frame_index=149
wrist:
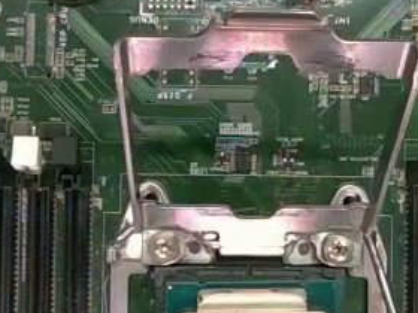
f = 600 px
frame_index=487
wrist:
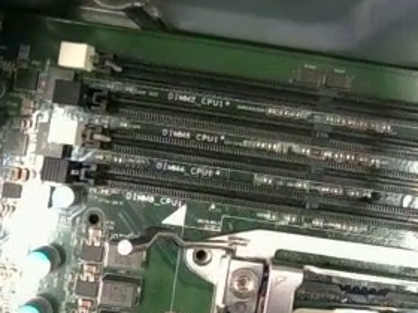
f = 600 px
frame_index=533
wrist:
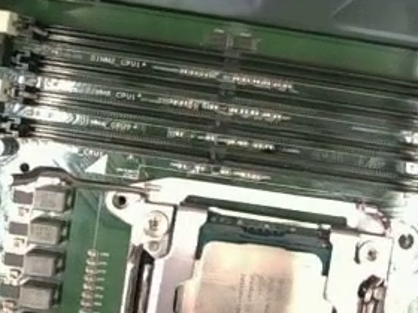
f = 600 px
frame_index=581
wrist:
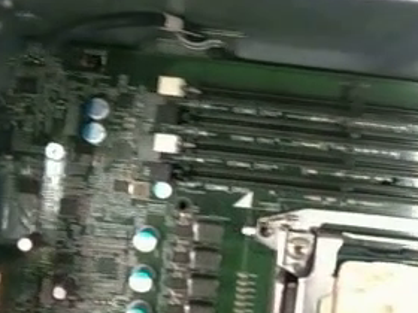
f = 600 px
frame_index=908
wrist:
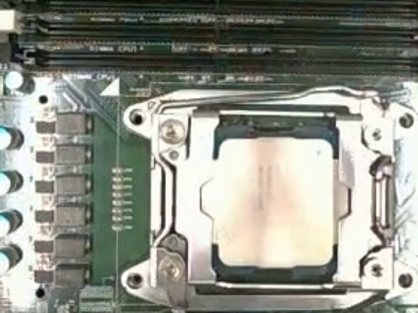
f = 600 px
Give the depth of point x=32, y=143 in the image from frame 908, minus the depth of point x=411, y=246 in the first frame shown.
40 mm
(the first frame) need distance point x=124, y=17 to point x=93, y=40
About 11 mm
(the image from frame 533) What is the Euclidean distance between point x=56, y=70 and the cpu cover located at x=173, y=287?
About 78 mm
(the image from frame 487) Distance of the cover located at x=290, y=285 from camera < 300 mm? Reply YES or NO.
YES
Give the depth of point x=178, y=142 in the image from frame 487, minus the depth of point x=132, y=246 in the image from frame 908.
-35 mm
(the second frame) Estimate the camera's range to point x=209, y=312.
About 172 mm
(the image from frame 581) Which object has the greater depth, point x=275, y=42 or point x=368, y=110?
Point x=368, y=110
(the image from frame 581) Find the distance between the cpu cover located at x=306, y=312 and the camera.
About 224 mm
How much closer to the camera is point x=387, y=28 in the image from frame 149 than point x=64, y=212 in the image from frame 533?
26 mm
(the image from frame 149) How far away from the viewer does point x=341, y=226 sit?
About 162 mm
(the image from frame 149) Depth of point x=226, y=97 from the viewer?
About 165 mm
